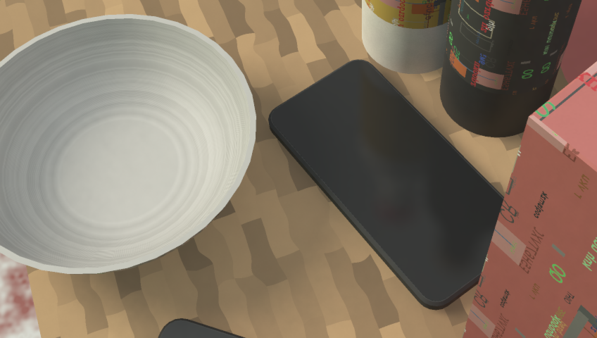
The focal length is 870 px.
How far is the phone located at <393, 179> from me, looking through this camera (mm)?
=> 455 mm
Give me the range from the camera to the bowl located at <117, 142>. Use mm.
=> 482 mm
Along the viewing direction, how far away is the spot at pixel <126, 286> (mm)?
=> 441 mm
camera to the spot at pixel <460, 298> distance pls
Use mm.
=> 428 mm
Calculate the distance from the spot at pixel <156, 160> to the spot at pixel <437, 63>. Use mm.
=> 167 mm
Taking 570 mm as the threshold, is the spot at pixel <460, 40> beyond it from the camera? (yes/no)
=> no
The spot at pixel <141, 239> is how far from the camera (mm)?
=> 446 mm
